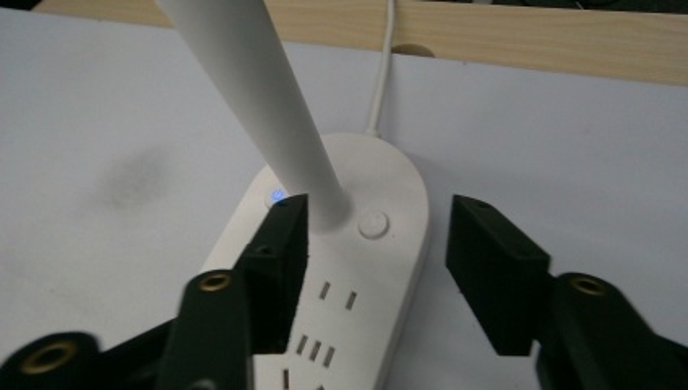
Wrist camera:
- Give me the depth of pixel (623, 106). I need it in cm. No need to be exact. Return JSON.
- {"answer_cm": 20}
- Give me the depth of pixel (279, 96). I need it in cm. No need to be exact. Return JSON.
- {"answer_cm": 10}
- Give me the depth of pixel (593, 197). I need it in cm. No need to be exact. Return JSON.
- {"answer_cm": 18}
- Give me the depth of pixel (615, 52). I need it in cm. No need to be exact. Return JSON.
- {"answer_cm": 23}
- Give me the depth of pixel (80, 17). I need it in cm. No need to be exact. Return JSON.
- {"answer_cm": 41}
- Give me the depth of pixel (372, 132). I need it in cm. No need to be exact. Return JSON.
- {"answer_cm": 23}
